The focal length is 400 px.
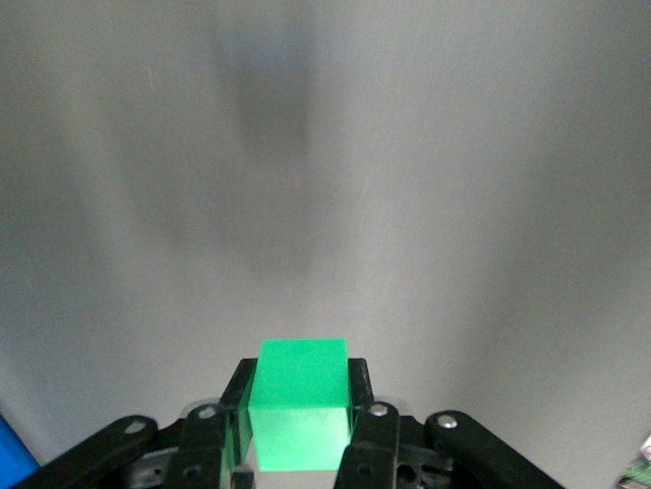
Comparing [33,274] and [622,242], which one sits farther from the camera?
[33,274]

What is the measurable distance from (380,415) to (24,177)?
25.9 centimetres

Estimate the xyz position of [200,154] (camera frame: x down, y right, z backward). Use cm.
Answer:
(-5.6, -7.6, -23.3)

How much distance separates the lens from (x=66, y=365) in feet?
1.095

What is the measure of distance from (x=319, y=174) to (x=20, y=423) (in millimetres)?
387

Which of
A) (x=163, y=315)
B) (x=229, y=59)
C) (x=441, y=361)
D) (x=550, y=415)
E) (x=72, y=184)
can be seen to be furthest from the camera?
(x=550, y=415)

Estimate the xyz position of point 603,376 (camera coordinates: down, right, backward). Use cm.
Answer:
(10.7, 23.0, -32.7)

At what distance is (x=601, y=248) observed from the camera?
0.261 meters

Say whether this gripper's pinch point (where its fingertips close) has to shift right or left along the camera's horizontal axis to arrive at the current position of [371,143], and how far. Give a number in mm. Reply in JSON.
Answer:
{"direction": "right", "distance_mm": 35}

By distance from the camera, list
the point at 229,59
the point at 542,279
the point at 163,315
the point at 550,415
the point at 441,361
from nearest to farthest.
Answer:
the point at 229,59, the point at 542,279, the point at 163,315, the point at 441,361, the point at 550,415

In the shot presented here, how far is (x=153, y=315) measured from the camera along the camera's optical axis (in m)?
0.302

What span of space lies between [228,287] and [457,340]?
180 millimetres

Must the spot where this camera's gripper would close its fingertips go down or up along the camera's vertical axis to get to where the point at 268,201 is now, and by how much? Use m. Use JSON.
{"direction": "up", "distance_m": 0.092}

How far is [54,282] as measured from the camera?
0.287 meters

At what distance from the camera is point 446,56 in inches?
7.99

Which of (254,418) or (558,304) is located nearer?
(254,418)

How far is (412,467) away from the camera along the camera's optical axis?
106 mm

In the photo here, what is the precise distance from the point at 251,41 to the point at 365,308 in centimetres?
18.8

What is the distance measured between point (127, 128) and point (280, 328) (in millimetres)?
172

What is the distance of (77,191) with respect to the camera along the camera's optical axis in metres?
0.247

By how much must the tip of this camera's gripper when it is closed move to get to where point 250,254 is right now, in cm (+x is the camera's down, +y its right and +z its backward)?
(-5.9, -4.3, -10.6)

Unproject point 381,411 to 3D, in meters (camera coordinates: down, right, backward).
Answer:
(0.048, 0.016, -0.117)

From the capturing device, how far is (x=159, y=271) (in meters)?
0.280

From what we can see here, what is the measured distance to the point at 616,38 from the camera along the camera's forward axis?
7.74 inches

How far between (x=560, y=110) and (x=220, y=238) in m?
0.218

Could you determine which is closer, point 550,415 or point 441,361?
point 441,361

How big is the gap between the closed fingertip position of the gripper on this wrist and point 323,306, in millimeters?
130
